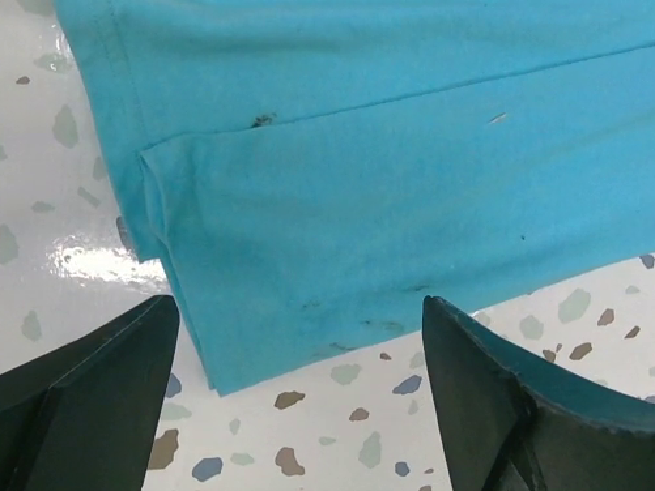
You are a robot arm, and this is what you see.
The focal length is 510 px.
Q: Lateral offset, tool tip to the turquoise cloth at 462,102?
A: Something like 2.8 inches to the right.
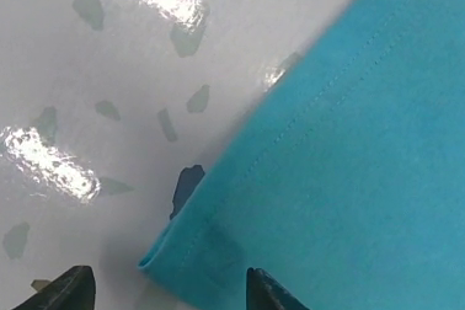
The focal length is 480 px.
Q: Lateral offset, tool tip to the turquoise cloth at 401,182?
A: Something like 3.0 inches to the right.
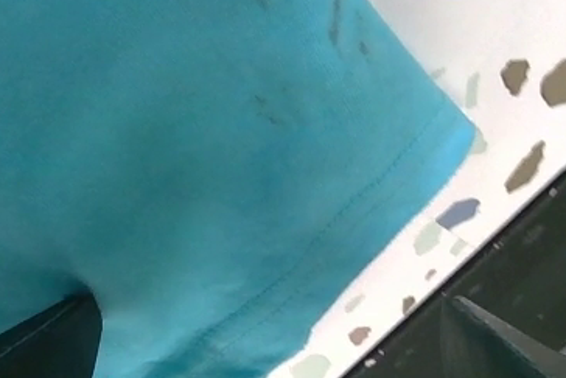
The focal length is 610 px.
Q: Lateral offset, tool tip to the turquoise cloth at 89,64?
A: Something like 1.2 inches to the left.
